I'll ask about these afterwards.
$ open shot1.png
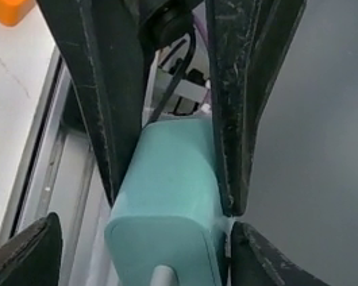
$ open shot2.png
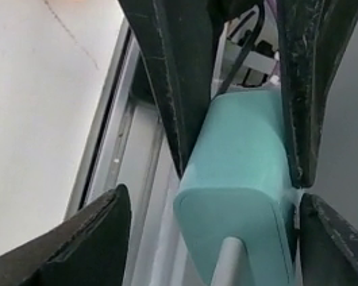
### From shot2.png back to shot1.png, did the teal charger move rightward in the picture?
no

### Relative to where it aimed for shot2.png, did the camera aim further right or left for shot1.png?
right

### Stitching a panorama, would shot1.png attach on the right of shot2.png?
yes

